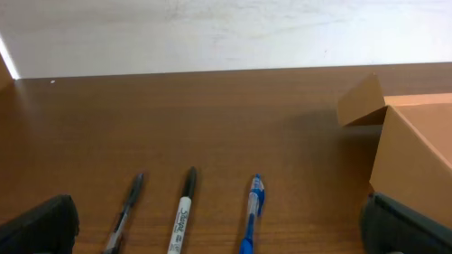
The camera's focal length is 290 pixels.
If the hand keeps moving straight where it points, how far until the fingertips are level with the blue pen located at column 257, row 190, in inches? About 6.9 inches along the axis.
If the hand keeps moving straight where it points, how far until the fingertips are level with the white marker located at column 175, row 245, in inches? About 4.4 inches along the axis.
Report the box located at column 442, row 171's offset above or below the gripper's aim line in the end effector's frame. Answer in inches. It's 2.3 inches down in the gripper's frame.
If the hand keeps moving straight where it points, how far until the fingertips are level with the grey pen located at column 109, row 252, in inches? About 4.3 inches along the axis.
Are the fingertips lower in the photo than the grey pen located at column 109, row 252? No.
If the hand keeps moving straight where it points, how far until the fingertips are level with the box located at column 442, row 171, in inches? About 3.6 inches along the axis.
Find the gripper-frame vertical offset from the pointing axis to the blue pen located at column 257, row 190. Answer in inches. You'd move 5.9 inches down.
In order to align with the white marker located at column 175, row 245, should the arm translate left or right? Left.
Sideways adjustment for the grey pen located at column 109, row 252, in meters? 0.104 meters left.
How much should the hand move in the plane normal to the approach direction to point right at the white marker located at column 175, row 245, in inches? It's 1.7 inches left and 6.2 inches down.
